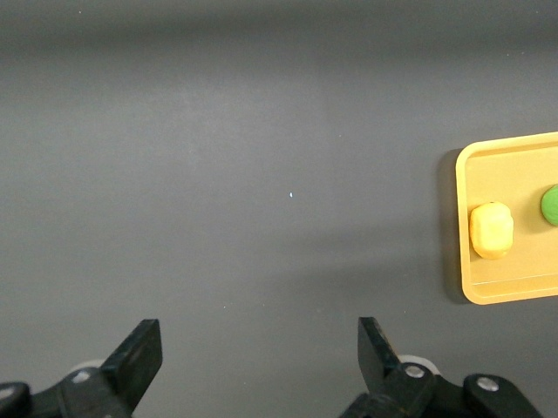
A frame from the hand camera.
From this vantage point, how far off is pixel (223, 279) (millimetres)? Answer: 567 mm
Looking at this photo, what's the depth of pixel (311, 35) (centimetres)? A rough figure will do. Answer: 52 cm
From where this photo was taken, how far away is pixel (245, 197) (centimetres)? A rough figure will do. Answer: 55 cm
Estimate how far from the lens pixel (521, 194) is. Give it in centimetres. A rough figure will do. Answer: 55 cm
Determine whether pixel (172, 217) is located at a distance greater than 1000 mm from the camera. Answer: no
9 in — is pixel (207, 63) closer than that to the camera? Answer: no
